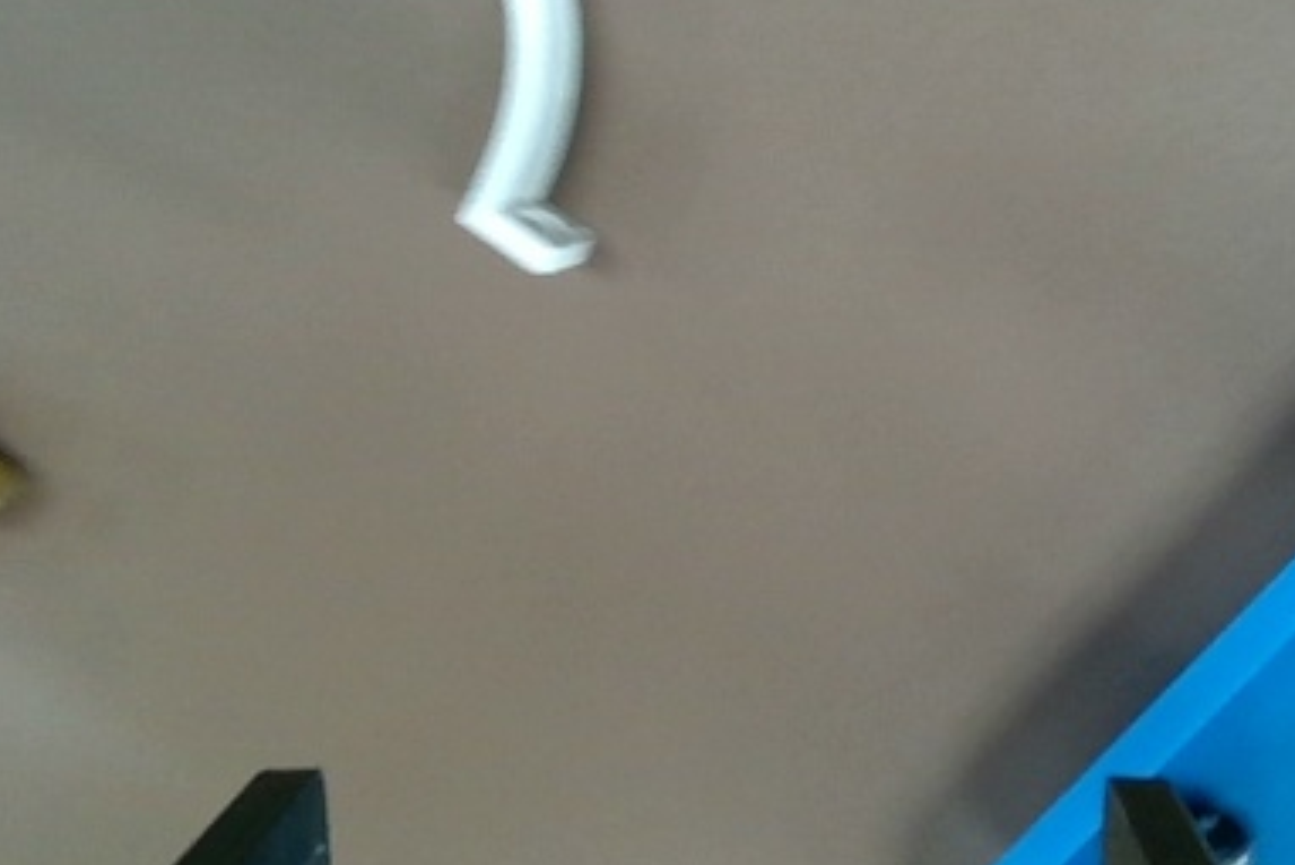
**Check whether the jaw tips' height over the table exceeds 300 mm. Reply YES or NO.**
NO

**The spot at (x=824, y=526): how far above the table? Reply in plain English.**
Measured up from the table, the spot at (x=824, y=526) is at 0 mm.

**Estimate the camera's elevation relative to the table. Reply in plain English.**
The camera is 337 mm above the table.

